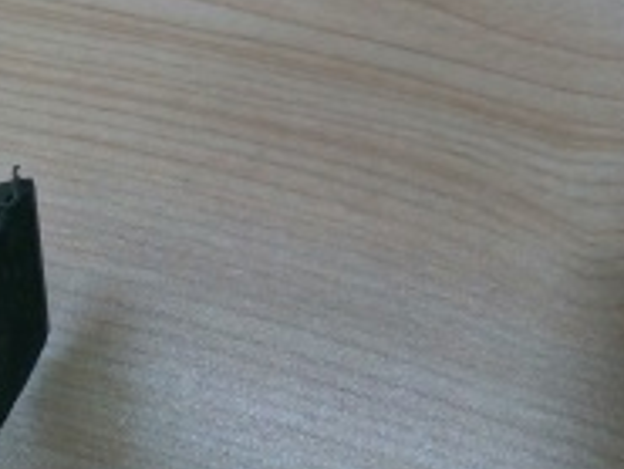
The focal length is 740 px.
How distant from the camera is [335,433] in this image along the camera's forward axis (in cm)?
10.1

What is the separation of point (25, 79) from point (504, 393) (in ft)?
0.31

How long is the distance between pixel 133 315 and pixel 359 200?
0.126 feet

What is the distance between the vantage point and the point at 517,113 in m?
0.12

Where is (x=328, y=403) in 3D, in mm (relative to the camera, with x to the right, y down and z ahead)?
(2, 23, 102)

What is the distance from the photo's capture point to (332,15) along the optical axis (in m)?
0.13

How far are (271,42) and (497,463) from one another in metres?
0.08

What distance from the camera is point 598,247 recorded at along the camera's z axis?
0.364 feet

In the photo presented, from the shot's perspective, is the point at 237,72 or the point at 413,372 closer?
the point at 413,372

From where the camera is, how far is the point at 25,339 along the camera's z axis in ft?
0.28

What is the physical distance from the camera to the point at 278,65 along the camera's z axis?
126 millimetres

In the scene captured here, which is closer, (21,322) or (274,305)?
(21,322)

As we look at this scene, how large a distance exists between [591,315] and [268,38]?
0.07 m

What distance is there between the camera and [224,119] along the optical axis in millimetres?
122

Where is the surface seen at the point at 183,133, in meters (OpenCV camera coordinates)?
(-0.021, -0.017, 0.121)

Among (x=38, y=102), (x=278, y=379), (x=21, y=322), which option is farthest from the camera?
(x=38, y=102)

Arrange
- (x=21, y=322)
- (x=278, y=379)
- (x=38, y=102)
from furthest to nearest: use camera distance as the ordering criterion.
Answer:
(x=38, y=102) → (x=278, y=379) → (x=21, y=322)

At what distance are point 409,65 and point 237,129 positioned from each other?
3.2 cm

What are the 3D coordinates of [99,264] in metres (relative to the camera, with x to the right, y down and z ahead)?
(-0.032, 0.004, 0.111)

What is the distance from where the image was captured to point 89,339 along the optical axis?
10.7 centimetres

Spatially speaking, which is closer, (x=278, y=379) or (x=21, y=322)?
(x=21, y=322)

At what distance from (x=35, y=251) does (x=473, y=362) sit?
2.36 inches

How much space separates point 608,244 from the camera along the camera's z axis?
0.365 feet
